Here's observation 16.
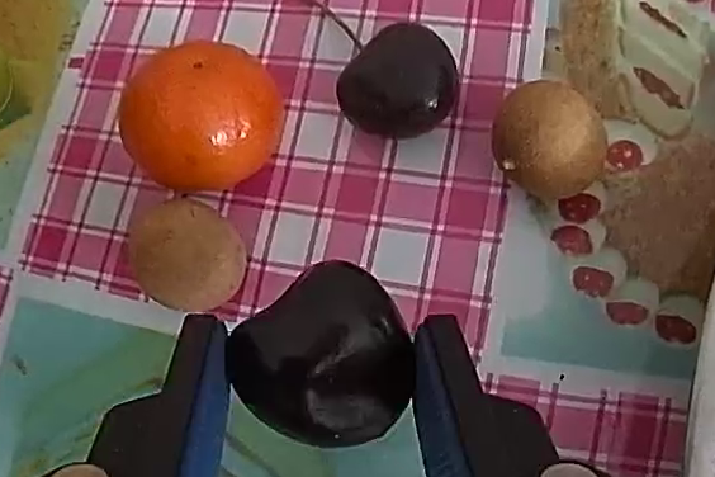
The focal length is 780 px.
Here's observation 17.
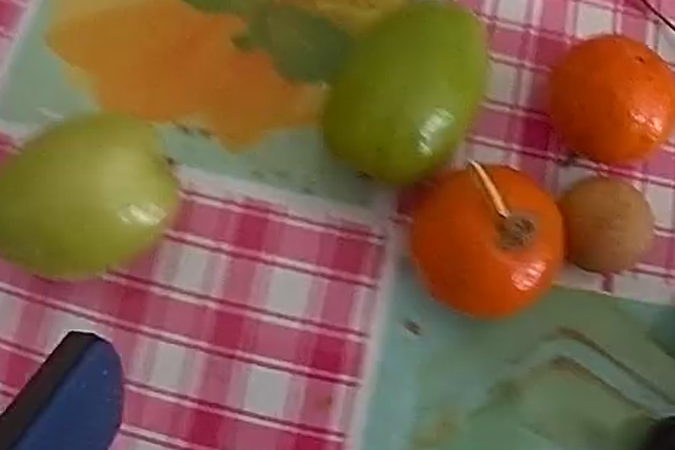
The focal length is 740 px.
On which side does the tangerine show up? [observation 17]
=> right
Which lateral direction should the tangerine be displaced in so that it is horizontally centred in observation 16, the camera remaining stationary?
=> right
